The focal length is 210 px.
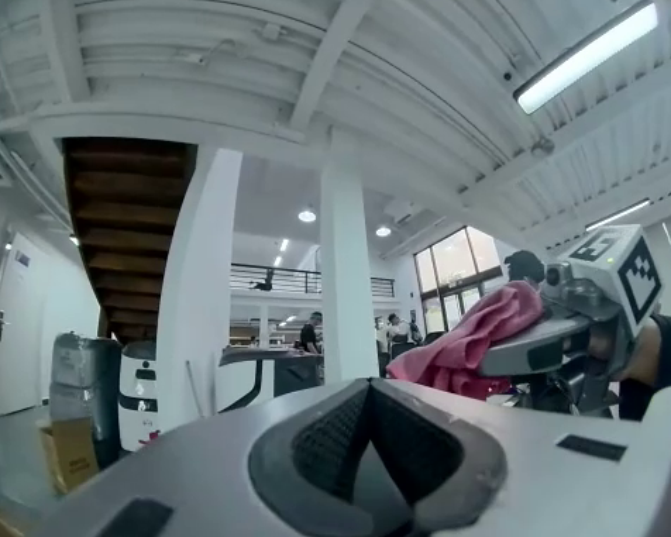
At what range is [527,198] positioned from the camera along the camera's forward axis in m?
2.09

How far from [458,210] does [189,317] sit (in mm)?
2639

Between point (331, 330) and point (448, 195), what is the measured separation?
191.5 cm

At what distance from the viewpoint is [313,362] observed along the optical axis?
4.451 feet

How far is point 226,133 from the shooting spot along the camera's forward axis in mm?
1240

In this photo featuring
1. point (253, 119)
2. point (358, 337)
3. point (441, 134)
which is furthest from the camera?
point (441, 134)

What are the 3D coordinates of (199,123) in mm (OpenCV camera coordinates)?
(-893, -922, 1133)

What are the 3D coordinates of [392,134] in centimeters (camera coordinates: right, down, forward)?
(44.1, -111.3, 155.9)

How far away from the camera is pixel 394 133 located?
1546 millimetres

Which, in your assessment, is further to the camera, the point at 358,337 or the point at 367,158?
the point at 367,158

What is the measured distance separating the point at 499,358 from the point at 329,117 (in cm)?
182.4

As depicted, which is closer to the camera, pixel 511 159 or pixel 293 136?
pixel 293 136

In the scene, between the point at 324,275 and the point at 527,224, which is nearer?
the point at 324,275

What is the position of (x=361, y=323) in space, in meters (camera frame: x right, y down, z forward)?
(0.134, 0.290, 1.091)

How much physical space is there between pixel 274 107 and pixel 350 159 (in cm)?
67.1

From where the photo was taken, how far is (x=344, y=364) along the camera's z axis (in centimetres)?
98.5

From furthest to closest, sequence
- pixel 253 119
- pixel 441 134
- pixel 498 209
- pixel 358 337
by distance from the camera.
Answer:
pixel 498 209 → pixel 441 134 → pixel 253 119 → pixel 358 337

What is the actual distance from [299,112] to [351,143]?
0.50 meters

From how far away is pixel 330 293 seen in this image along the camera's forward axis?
46.17 inches

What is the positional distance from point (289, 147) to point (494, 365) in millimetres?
1645

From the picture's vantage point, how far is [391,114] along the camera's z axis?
4.556ft

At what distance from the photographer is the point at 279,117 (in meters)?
1.32

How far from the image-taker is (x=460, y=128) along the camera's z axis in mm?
1409
